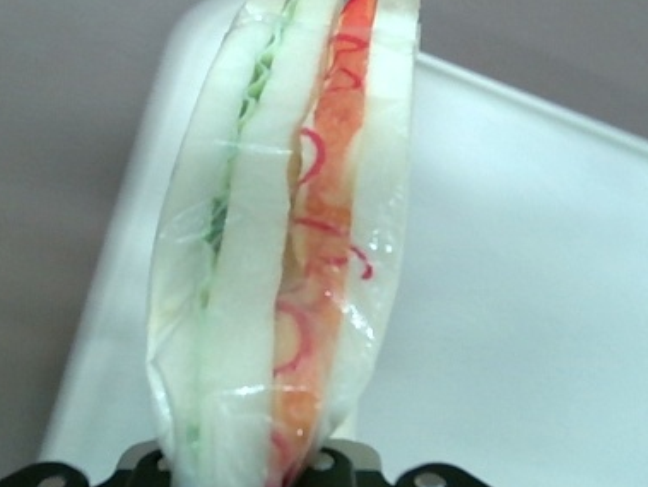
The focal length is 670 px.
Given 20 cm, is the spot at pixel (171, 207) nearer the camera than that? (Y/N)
Y
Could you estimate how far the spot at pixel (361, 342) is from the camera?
roughly 12.5 cm
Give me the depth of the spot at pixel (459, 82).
roughly 27.6 cm
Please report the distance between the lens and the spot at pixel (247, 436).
roughly 11.0 cm
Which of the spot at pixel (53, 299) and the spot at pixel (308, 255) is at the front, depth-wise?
the spot at pixel (308, 255)
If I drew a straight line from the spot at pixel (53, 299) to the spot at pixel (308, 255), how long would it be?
roughly 20.5 cm
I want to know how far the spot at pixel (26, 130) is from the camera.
roughly 27.0 cm
